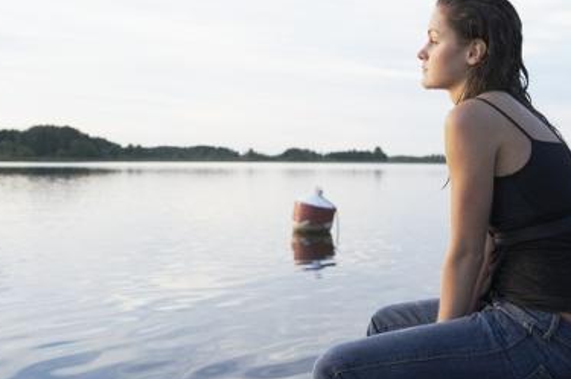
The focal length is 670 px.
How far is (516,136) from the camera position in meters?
2.98

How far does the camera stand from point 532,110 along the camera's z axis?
317 centimetres

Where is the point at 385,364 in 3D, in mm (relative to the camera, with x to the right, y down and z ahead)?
(461, 812, 3159)

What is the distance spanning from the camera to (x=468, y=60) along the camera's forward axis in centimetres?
327

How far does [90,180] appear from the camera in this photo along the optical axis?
64.5 m

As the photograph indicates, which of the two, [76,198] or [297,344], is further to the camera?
[76,198]

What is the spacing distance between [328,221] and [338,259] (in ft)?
17.8

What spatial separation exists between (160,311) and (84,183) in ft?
161

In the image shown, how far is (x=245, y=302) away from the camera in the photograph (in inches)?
459

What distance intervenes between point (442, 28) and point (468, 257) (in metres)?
1.10

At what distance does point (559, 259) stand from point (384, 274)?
41.7 ft

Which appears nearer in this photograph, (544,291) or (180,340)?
(544,291)

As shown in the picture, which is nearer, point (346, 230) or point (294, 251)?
point (294, 251)

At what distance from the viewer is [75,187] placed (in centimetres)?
4863

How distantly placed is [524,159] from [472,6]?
30.0 inches

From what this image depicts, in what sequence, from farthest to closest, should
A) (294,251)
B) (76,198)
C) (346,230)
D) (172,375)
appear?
(76,198) > (346,230) > (294,251) > (172,375)

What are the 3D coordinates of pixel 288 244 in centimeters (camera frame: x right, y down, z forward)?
(7, 171, 2096)

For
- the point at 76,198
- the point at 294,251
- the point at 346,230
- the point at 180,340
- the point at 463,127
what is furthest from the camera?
the point at 76,198

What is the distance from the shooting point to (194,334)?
9.11 m

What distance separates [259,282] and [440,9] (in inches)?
431

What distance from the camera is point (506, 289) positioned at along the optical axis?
317 centimetres

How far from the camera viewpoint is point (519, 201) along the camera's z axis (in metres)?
3.02

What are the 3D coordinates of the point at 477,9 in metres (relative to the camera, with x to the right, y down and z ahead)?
(0.87, -0.82, 3.19)
